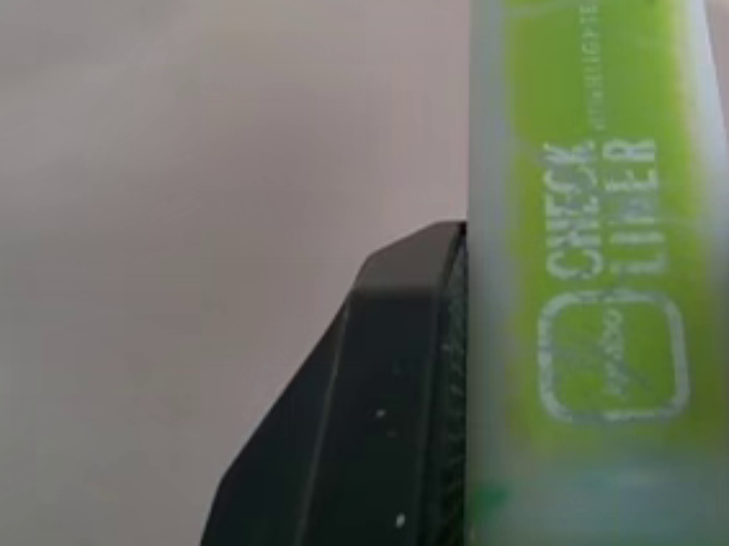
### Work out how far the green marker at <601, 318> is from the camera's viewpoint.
8.1 cm

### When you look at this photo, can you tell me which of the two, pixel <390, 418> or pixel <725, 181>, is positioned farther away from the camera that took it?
pixel <725, 181>

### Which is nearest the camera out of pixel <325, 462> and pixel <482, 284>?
pixel <325, 462>

